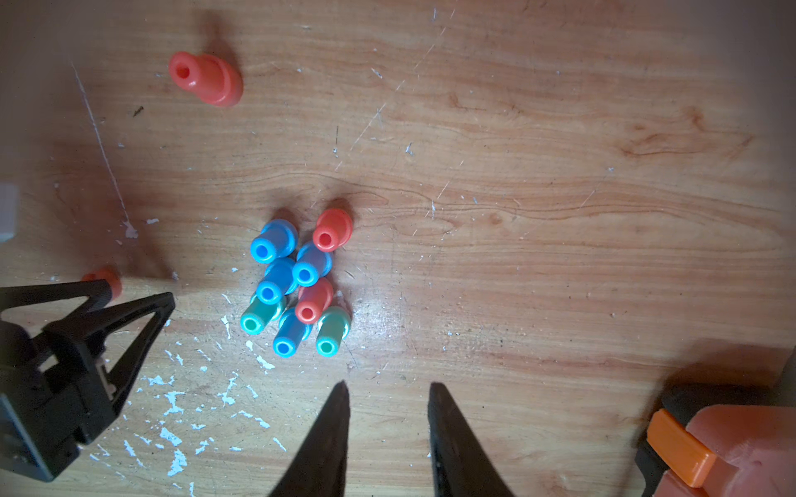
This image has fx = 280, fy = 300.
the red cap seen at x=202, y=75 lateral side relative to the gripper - Left.
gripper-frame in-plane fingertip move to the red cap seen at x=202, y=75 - 104 millimeters to the left, then 96 millimeters up.
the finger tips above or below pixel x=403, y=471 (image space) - Above.
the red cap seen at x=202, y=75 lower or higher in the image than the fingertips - Higher.
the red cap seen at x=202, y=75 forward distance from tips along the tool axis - 112 millimeters.
